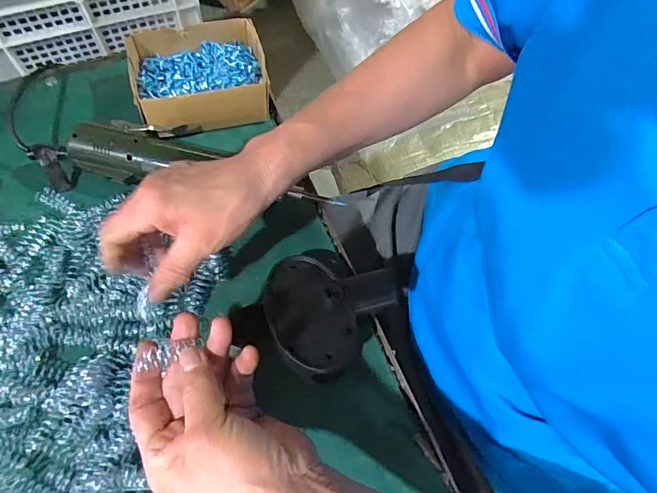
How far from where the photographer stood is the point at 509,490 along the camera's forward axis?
37.5cm

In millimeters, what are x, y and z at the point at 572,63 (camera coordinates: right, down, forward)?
(134, -101, 251)

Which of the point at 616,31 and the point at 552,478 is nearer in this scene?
the point at 616,31

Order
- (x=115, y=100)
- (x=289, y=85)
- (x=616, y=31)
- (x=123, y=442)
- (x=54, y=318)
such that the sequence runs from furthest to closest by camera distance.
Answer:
(x=289, y=85), (x=115, y=100), (x=54, y=318), (x=123, y=442), (x=616, y=31)

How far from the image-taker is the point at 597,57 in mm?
235

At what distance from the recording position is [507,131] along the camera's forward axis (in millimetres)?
324

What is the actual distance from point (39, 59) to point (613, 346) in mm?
974

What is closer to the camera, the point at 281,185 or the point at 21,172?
the point at 281,185

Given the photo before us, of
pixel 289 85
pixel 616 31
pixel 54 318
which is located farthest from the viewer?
pixel 289 85

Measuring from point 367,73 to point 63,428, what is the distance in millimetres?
349

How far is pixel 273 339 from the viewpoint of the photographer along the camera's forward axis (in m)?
0.337

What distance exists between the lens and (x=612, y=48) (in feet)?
0.739

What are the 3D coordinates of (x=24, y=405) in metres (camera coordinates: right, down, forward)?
(-0.228, 0.119, 0.334)

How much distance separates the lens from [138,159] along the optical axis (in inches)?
15.89

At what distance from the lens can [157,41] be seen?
0.452m

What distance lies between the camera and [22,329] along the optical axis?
0.358 meters

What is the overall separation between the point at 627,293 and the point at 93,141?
1.367 ft

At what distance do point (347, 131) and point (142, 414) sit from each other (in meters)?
0.232

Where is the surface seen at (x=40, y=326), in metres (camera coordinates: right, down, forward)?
(-0.233, 0.065, 0.359)

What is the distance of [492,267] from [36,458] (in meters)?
0.363

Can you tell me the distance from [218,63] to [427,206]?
0.266m

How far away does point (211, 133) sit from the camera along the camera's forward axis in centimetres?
45.8

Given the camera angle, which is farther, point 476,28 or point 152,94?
point 152,94
